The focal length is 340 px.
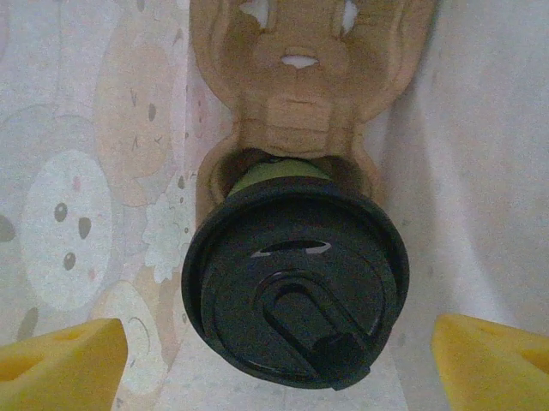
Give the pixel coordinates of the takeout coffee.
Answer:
[296, 282]

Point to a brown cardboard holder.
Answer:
(300, 77)

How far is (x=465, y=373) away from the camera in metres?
0.080

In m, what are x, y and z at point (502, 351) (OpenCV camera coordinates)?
(0.047, 0.030, 0.068)

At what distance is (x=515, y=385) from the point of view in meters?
0.063

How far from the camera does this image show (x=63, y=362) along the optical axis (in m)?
0.068

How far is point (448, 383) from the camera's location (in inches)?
3.43

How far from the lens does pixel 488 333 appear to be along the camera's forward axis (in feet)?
0.251

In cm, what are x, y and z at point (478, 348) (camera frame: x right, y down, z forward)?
(4.5, 3.2, 7.4)

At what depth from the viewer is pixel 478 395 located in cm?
7.5

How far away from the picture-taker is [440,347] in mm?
90

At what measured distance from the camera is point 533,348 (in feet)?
0.232
